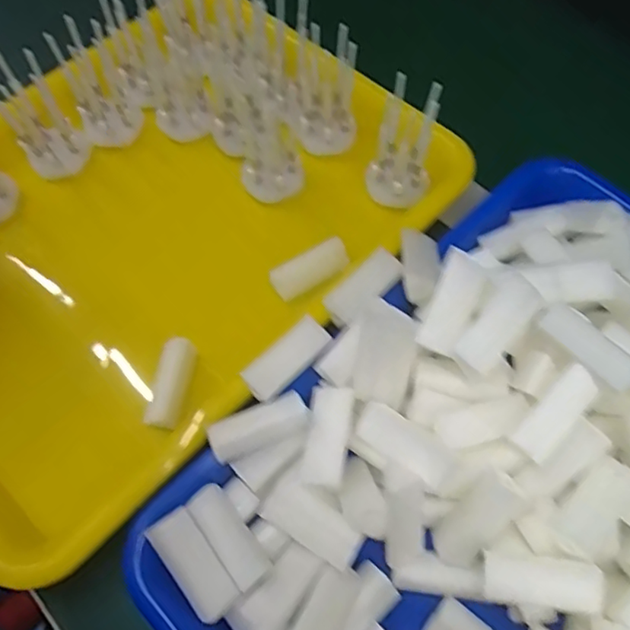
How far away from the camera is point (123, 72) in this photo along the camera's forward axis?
38.0cm

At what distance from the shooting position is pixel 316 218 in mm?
426

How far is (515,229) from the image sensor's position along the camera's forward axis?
12.83 inches

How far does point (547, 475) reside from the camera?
0.852 feet

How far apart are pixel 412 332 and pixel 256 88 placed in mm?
212

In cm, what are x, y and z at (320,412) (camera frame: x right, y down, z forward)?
(0.3, 4.6, 27.1)

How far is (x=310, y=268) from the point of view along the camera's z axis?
33.0 centimetres

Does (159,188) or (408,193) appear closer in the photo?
(408,193)

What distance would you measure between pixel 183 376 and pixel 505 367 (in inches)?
6.45

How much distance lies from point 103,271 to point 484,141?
0.339m

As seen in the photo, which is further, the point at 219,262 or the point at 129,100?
the point at 219,262

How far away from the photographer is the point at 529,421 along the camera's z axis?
25.7 cm

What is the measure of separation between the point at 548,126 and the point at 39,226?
428 millimetres

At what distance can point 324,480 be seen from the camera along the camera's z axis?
25.9 centimetres

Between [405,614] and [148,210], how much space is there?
0.955 ft

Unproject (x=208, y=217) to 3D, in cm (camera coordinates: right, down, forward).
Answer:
(-7.6, -6.9, 41.1)

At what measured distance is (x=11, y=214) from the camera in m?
0.357

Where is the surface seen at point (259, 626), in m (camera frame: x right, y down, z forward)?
(-0.023, 0.132, 0.243)

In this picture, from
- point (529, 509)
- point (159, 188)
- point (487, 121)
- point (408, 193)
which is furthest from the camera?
point (487, 121)

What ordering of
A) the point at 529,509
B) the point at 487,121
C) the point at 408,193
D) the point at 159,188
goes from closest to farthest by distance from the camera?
the point at 529,509 < the point at 408,193 < the point at 159,188 < the point at 487,121

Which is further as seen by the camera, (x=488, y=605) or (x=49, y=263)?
(x=49, y=263)

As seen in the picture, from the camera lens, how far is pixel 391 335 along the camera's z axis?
27.0cm

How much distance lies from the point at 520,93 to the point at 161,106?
0.307 meters
